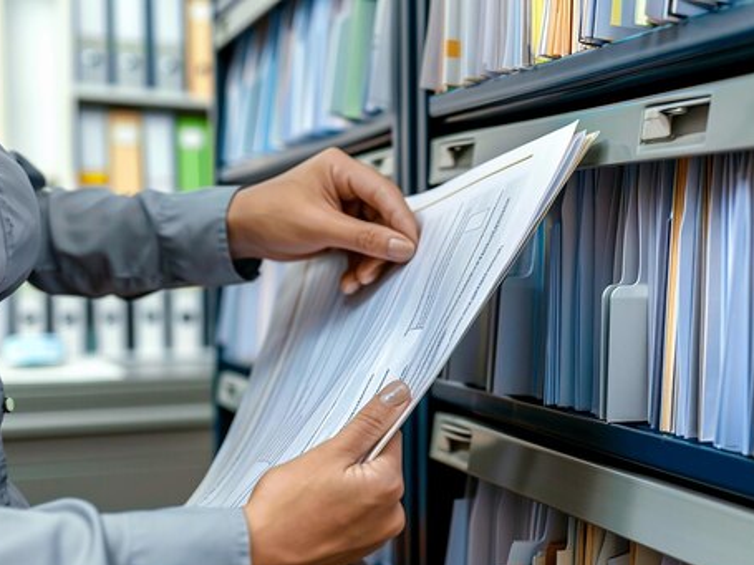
From the camera's viewpoint, the farther of point (x=284, y=199) and point (x=252, y=517) is point (x=284, y=199).
The segment joining the document page seen at (x=385, y=315) and the shirt cuff seen at (x=201, y=239) has a length of 20 centimetres.
From where the picture was taken, the shirt cuff seen at (x=201, y=239) is about 106 centimetres away.
Measured from the camera, the document page seen at (x=385, y=315) is 93 centimetres away.
The distance from the camera to point (x=405, y=70) comes out to 107 centimetres.
